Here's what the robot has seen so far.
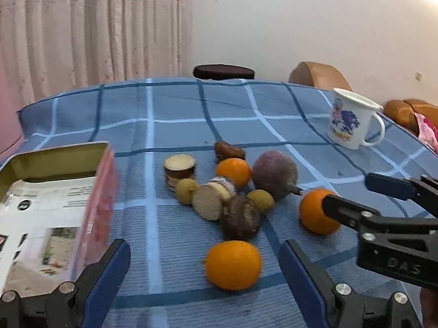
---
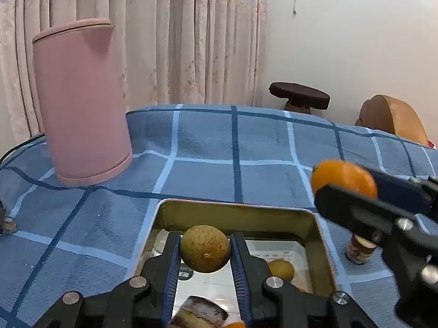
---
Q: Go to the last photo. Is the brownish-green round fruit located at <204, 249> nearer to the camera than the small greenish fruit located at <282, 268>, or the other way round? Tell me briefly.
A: It looks like the brownish-green round fruit is nearer.
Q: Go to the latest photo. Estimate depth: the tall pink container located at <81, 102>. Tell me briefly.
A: 0.239 metres, roughly.
